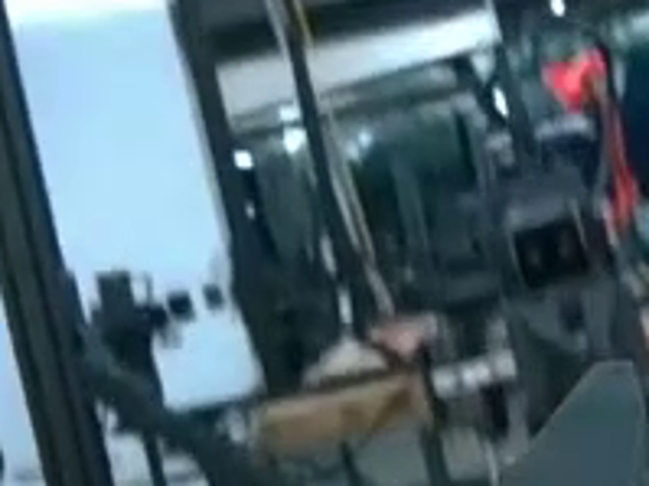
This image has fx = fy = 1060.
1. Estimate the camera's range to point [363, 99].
about 445 centimetres
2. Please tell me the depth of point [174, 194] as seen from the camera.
about 408 centimetres
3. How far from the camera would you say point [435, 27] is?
about 450 centimetres
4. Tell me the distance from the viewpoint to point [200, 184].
about 409 centimetres
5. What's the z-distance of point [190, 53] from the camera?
about 415 centimetres
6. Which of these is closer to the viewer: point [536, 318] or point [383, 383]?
point [536, 318]
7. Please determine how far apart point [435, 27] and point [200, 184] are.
about 121 centimetres
